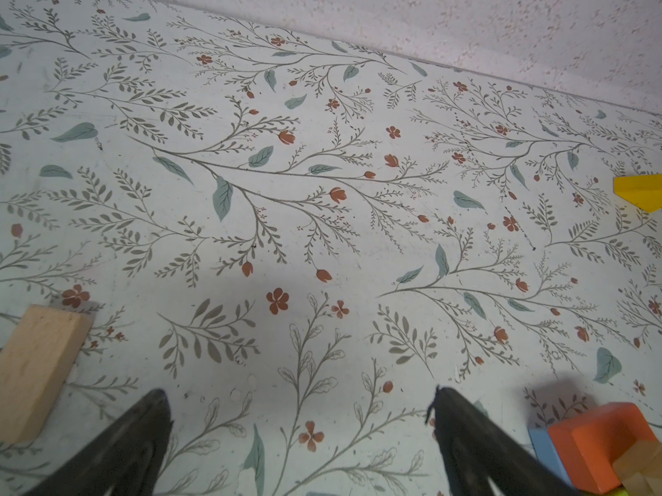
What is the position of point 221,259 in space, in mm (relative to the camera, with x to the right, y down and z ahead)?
(-81, 8, 196)

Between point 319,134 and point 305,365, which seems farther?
point 319,134

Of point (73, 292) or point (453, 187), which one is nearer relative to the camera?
point (73, 292)

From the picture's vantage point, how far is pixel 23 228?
16.8 centimetres

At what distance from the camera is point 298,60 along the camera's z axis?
1.051ft

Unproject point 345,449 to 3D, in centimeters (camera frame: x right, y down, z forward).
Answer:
(0.7, 11.2, 16.8)

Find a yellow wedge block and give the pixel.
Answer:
(656, 189)

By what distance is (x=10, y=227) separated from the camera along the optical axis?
167 mm

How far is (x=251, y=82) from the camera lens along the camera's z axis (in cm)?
28.5

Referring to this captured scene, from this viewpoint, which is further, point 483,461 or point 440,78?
point 440,78

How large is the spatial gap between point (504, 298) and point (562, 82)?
414mm

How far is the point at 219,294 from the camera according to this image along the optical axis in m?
0.18

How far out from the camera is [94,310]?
0.16 metres

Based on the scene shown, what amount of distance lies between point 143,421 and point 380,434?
0.14m

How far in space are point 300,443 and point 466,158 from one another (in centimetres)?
29.8

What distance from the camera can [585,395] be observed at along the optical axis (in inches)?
8.93

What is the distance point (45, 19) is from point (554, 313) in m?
0.55

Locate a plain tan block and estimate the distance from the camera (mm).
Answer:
[23, 373], 128 mm

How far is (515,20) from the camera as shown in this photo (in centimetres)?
40.1
